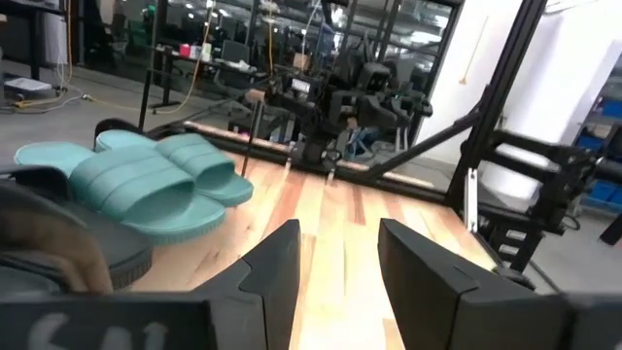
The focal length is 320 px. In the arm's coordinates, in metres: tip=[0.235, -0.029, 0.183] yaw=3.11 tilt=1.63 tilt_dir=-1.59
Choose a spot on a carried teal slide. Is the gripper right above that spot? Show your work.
Carried teal slide: at (128, 183)
Where the gripper would land: below the image
Gap right in the image ≈ -0.172 m
Gap up in the image ≈ 0.191 m
Image right, in the arm's axes = (cos(yaw), sin(yaw)) = (cos(3.11), sin(3.11)) = (-1.000, 0.032)
Image up, in the arm's axes = (-sin(yaw), cos(yaw)) = (-0.032, -1.000)
Move = gap right * image right + gap up * image up = -0.172 * (-1.000, 0.032) + 0.191 * (-0.032, -1.000) = (0.166, -0.197) m
Goal = tip + move = (0.235, -0.029) + (0.166, -0.197) = (0.401, -0.226) m
Distance to move = sqrt(0.166^2 + (-0.197)^2) = 0.258 m
Lined up (within 0.02 m)? 0.258 >= 0.02, so no
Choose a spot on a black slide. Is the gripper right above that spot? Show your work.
Black slide: at (123, 243)
Where the gripper would land: below the image
Gap right in the image ≈ -0.141 m
Gap up in the image ≈ 0.134 m
Image right, in the arm's axes = (cos(yaw), sin(yaw)) = (cos(3.11), sin(3.11)) = (-1.000, 0.032)
Image up, in the arm's axes = (-sin(yaw), cos(yaw)) = (-0.032, -1.000)
Move = gap right * image right + gap up * image up = -0.141 * (-1.000, 0.032) + 0.134 * (-0.032, -1.000) = (0.137, -0.139) m
Goal = tip + move = (0.235, -0.029) + (0.137, -0.139) = (0.372, -0.168) m
Distance to move = sqrt(0.137^2 + (-0.139)^2) = 0.195 m
Lined up (within 0.02 m)? 0.195 >= 0.02, so no
